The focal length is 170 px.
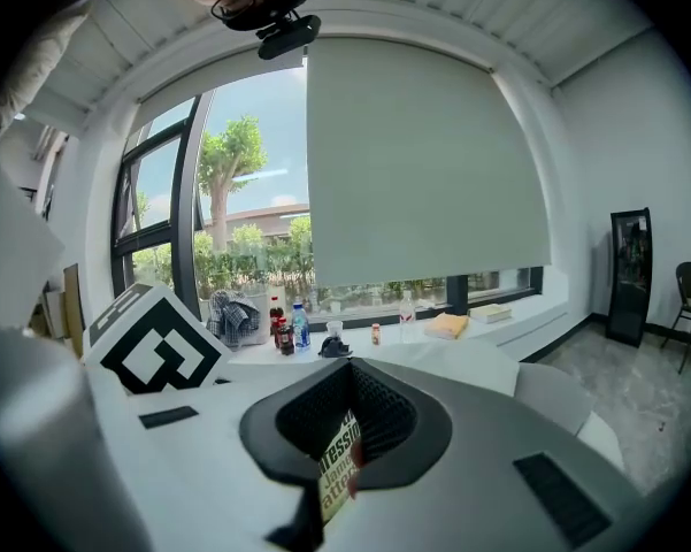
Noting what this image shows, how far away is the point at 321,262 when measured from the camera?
0.80 metres

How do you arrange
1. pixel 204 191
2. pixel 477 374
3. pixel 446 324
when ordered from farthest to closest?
1. pixel 204 191
2. pixel 446 324
3. pixel 477 374

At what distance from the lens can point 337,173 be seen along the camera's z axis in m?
0.76

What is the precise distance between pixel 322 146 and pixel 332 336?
91.6 centimetres

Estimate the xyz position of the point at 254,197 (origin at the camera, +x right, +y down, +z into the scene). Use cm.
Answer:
(-52.9, -45.7, 88.9)

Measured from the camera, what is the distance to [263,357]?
2.185 feet

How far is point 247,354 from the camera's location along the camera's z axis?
682mm

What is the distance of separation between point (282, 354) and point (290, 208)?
746 mm

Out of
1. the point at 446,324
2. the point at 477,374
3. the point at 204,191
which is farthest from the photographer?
the point at 204,191

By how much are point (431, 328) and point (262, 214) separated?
1086 mm

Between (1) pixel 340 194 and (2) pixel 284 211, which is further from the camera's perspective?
(2) pixel 284 211

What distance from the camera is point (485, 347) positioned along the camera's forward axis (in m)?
0.40

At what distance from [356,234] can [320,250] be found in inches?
7.35

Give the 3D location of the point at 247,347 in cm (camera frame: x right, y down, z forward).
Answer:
(-47.5, 35.2, 74.7)

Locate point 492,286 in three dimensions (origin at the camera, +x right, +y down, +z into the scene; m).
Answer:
(1.240, 0.097, 1.202)

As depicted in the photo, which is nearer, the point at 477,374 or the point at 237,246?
the point at 477,374

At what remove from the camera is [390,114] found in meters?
0.73

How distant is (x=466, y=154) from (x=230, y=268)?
5.154 ft

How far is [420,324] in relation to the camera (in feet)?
2.87

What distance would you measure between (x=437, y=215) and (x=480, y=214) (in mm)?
291

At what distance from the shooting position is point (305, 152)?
837 mm

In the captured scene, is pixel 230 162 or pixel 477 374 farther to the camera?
pixel 230 162

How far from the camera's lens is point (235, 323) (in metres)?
0.68
